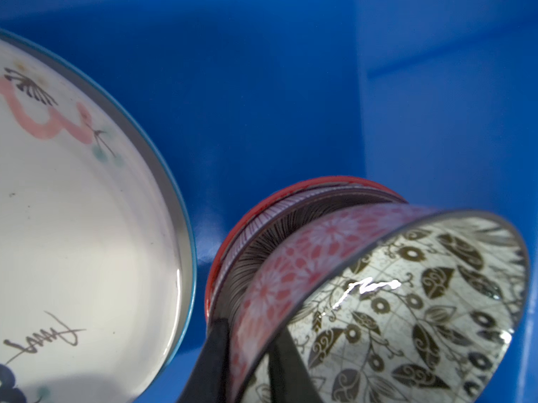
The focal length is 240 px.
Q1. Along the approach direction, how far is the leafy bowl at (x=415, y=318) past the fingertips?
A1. Approximately 17 millimetres.

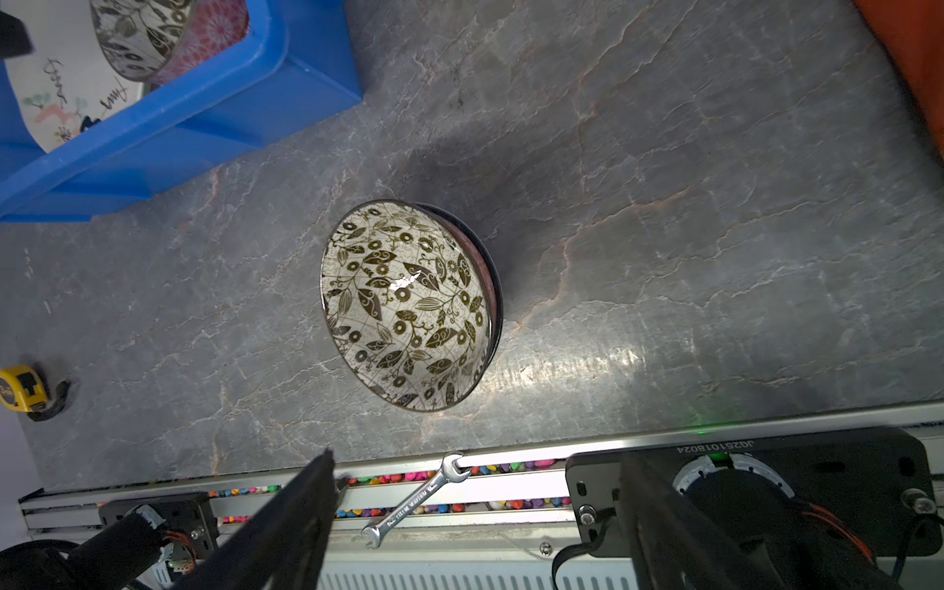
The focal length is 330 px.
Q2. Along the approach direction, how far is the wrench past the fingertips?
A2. Approximately 117 millimetres.

